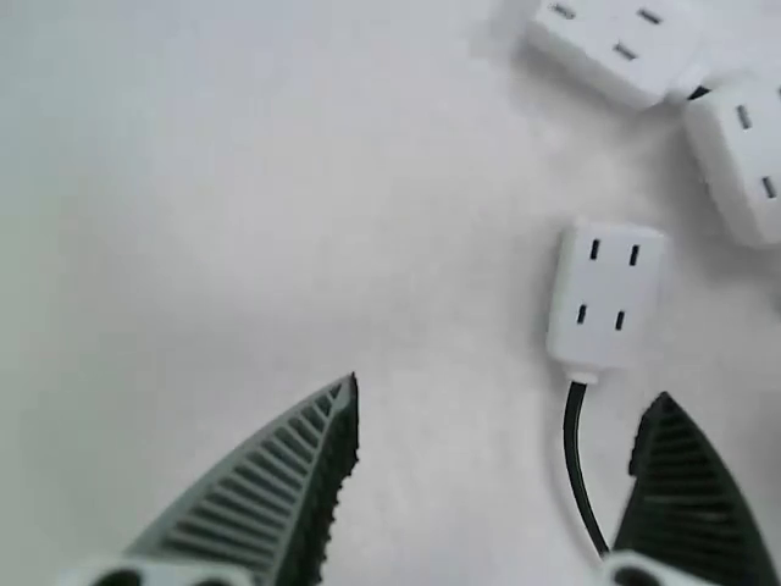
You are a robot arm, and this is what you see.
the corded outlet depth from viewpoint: 175 mm
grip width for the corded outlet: 31 mm
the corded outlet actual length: 49 mm
